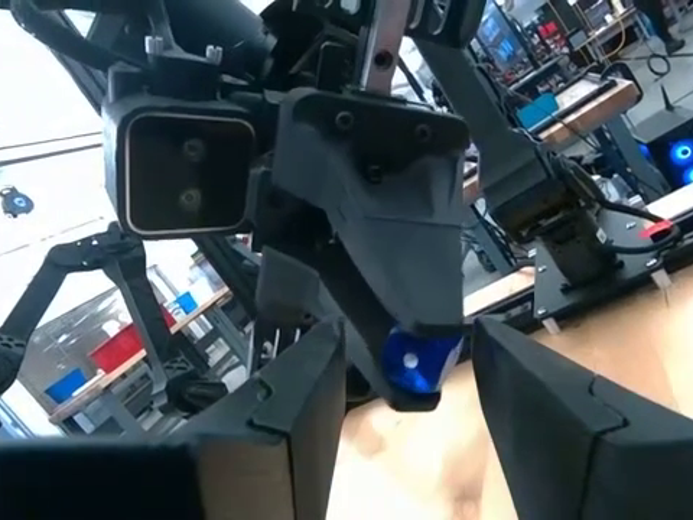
Query: Which one is closer up, pixel (448,205) or pixel (10,364)?
Result: Pixel (448,205).
Query: Which one is closer up, pixel (249,211) or pixel (685,325)?
Result: Pixel (249,211).
Query: Which one is closer up, pixel (644,256) or pixel (456,257)?
Result: Pixel (456,257).
Query: What distance is pixel (394,358) from the camera at (m)?
Result: 0.098 m.
Query: What is the direct line distance between pixel (644,256) and pixel (456,257) (m)?
Result: 0.398 m.
